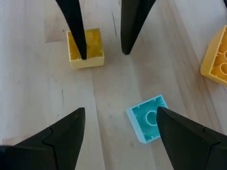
the small turquoise plastic block at (147,117) horizontal offset from tool tip (inches; count right as positive): +1
Vertical gripper aim correction toward the small turquoise plastic block at (147,117) (wrist cam): down
